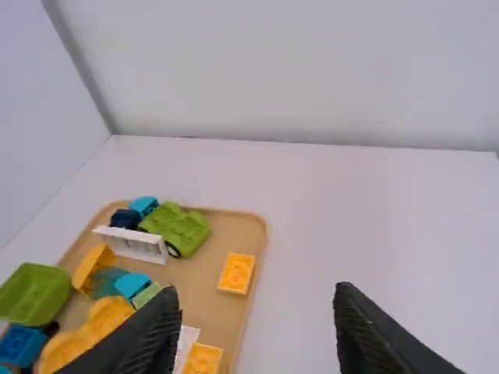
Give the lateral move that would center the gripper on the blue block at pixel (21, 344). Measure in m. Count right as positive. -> -0.242
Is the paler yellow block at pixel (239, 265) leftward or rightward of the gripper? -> left
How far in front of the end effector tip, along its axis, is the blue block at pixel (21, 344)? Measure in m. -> 0.139
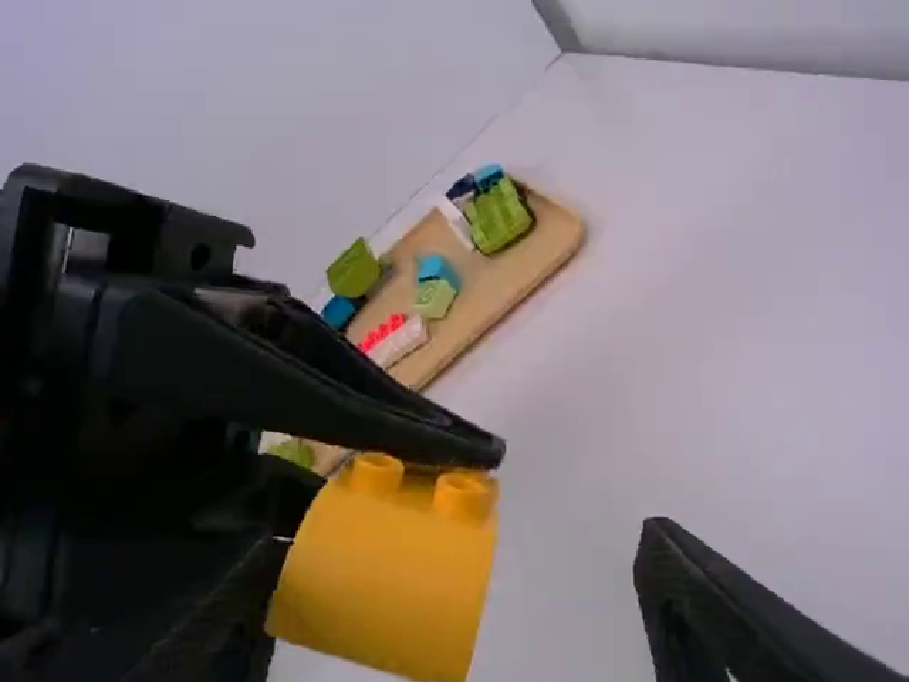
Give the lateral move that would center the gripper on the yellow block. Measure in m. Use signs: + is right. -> -0.011
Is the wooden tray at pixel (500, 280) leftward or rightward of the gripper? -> right
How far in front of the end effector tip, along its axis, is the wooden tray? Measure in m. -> 0.418
